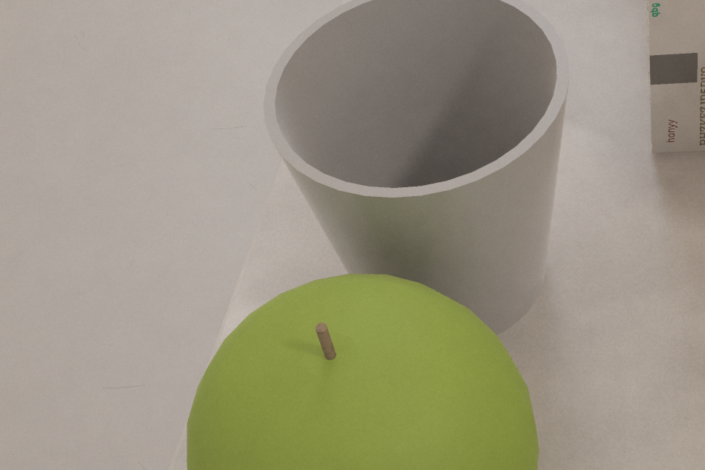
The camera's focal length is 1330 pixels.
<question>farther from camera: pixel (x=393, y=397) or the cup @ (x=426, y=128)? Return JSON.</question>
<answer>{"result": "cup @ (x=426, y=128)"}</answer>
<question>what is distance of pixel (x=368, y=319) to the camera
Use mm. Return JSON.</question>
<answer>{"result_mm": 291}</answer>
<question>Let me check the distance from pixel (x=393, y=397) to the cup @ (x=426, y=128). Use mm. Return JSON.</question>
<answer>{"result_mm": 127}</answer>
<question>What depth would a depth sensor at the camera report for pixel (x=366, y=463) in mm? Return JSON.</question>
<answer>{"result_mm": 273}</answer>
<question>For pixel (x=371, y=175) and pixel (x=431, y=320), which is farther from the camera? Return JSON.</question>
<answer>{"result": "pixel (x=371, y=175)"}</answer>
